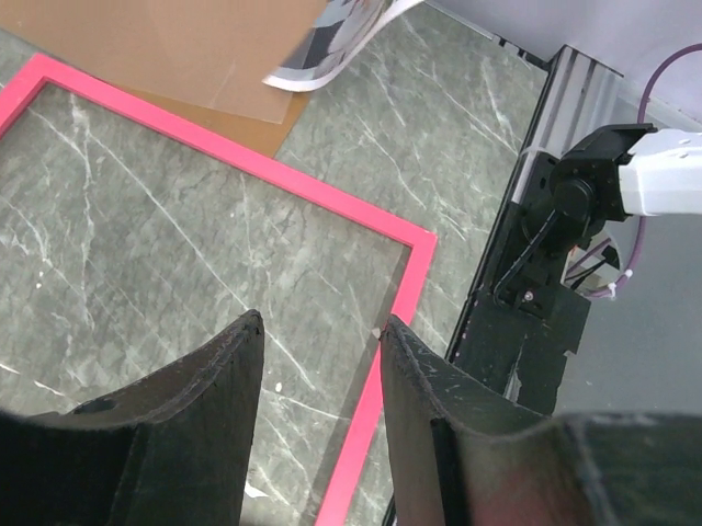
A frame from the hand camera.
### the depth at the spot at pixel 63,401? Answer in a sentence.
Measured from the camera, the spot at pixel 63,401 is 38.1 cm away.

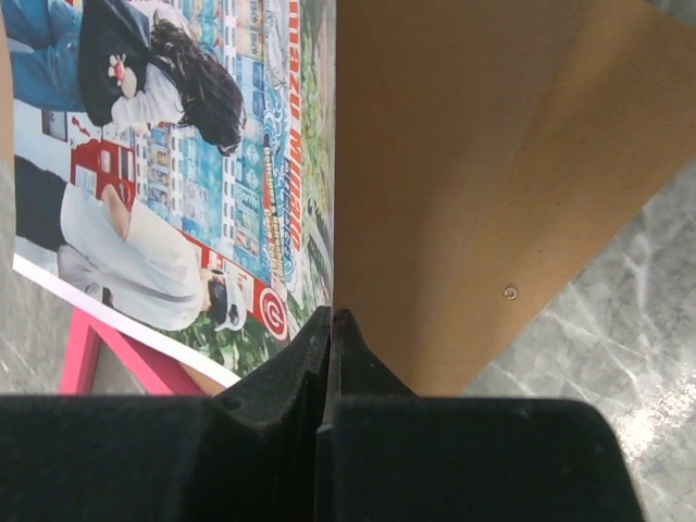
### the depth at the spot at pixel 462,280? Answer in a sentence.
Measured from the camera, the spot at pixel 462,280 is 19.8 cm away.

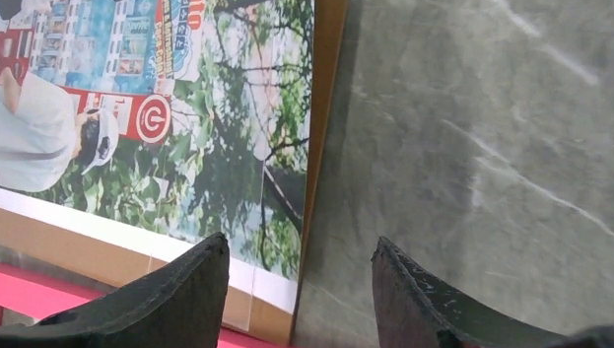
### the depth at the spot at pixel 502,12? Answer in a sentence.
Measured from the camera, the spot at pixel 502,12 is 17.5 cm away.

